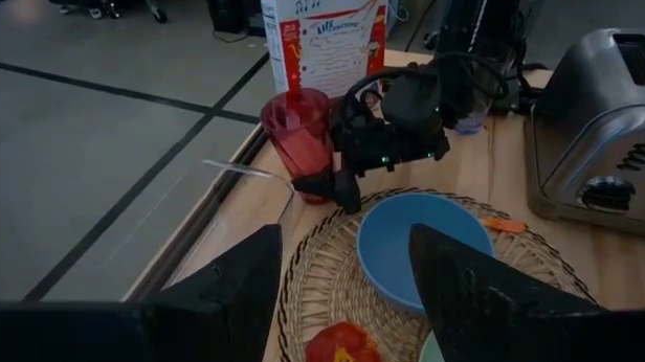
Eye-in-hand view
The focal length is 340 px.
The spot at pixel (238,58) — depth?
Roughly 9.1 feet

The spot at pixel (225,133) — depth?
Roughly 6.9 feet

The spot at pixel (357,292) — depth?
Roughly 1.4 feet

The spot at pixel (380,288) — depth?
Roughly 1.1 feet

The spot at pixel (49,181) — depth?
Roughly 6.3 feet

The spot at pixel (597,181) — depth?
Roughly 1.4 feet

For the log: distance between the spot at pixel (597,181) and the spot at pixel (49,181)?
Roughly 8.0 feet

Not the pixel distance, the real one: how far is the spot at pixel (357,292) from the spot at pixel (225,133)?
Roughly 6.1 feet

